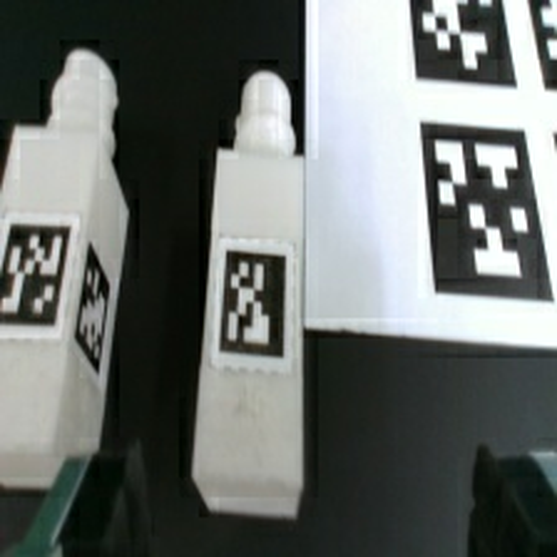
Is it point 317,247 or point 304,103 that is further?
point 304,103

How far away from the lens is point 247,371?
0.118 metres

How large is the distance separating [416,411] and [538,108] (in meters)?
0.109

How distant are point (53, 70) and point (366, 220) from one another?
0.151 meters

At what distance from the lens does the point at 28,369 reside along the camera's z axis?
0.116 metres

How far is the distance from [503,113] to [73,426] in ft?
0.631

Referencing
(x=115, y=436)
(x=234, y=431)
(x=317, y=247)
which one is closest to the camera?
(x=234, y=431)

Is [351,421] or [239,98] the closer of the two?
[351,421]

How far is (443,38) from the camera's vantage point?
196 millimetres

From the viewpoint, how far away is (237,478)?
10.9cm

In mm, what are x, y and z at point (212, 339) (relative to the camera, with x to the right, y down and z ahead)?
(-22, 11, 121)

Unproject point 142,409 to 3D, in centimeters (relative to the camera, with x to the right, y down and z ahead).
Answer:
(-5.1, 2.8, 14.4)

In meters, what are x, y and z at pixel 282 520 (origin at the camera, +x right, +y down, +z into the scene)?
(0.000, 0.048, 0.135)

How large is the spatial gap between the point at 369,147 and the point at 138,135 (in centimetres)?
10.4

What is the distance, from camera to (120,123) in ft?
0.586

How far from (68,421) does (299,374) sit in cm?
7.0

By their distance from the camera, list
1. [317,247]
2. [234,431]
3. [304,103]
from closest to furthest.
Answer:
[234,431]
[317,247]
[304,103]

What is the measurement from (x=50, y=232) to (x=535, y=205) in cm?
19.1

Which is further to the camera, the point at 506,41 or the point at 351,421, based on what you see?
the point at 506,41

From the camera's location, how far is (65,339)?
0.393ft

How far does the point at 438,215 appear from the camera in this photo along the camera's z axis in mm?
169

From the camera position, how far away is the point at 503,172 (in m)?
0.176

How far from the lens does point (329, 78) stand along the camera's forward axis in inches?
7.40
